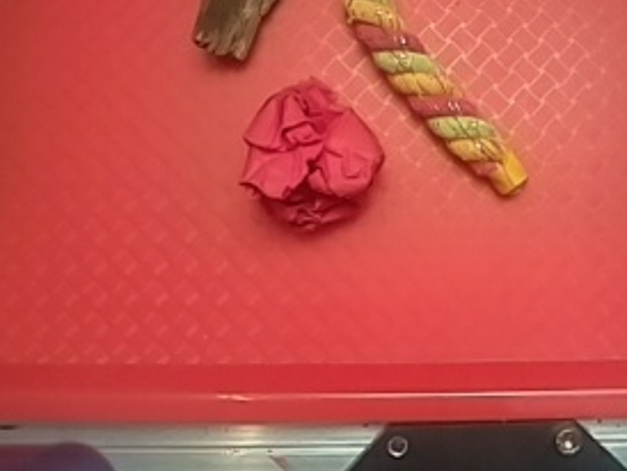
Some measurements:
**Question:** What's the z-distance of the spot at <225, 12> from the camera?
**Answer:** Around 11.0 inches

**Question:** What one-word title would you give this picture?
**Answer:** Tray

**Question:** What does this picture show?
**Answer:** It shows a textured red surface holding a crumpled red wad, a multicolored twisted stick and part of a brown piece, with a metal edge along the bottom.

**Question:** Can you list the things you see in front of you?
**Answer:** I see a crumpled red ball, a colorful twisted stick, a brown wood-like piece and a red tray on a metal frame.

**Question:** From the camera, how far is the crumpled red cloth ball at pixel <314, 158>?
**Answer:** Around 9.7 inches

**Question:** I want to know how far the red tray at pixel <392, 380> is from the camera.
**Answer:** Around 10.6 inches

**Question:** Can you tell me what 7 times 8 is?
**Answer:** It's 56.

